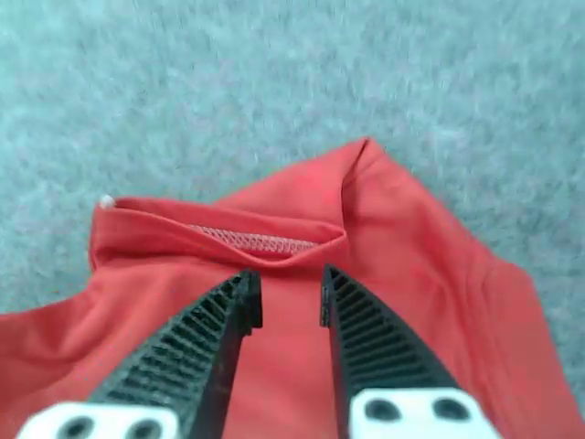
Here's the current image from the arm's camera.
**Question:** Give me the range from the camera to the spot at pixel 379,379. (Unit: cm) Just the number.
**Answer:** 8.6

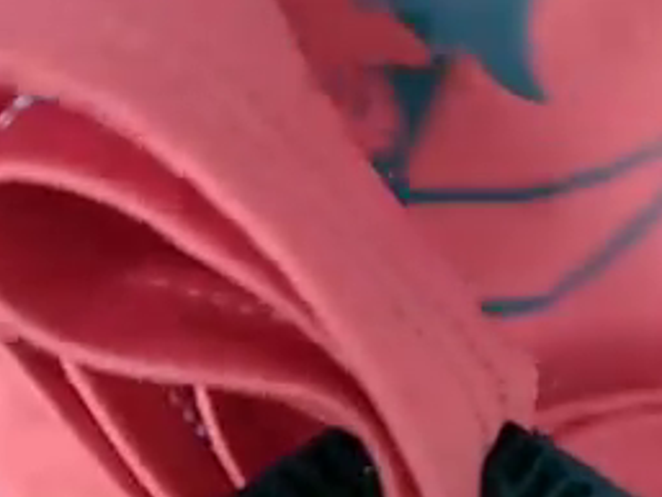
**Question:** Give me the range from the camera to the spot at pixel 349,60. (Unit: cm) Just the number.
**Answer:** 17.9

